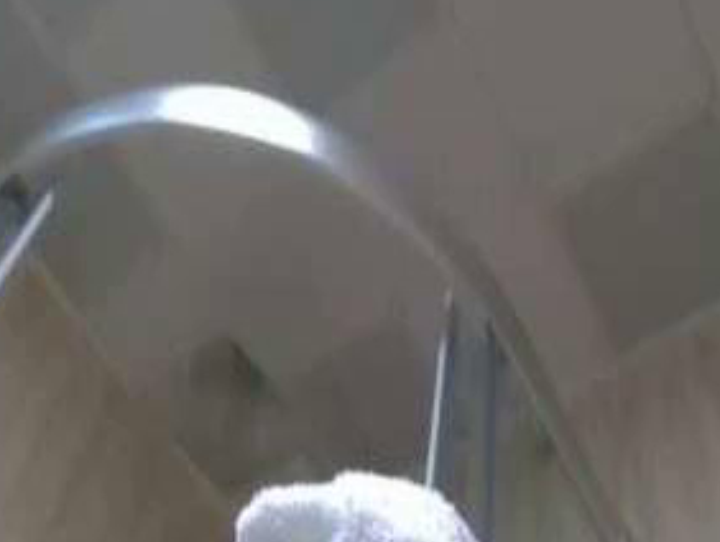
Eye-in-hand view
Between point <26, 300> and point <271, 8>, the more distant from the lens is point <26, 300>.
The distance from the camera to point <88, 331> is 1.5 meters.
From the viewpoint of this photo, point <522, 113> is 1.3 meters away.
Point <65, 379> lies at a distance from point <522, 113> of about 0.9 meters.
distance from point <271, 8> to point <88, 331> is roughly 0.6 meters
